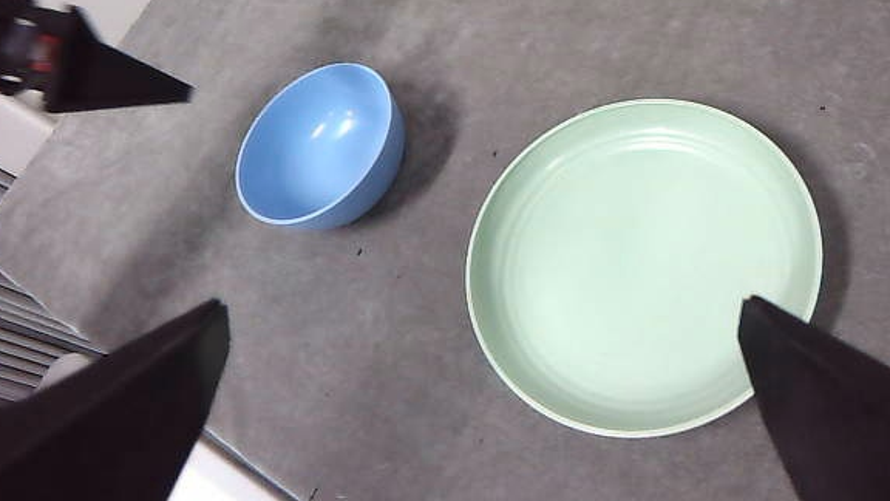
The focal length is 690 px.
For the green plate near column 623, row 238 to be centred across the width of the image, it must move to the left.
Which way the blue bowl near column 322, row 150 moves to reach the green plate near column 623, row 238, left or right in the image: right.
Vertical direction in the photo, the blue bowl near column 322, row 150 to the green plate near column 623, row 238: down.
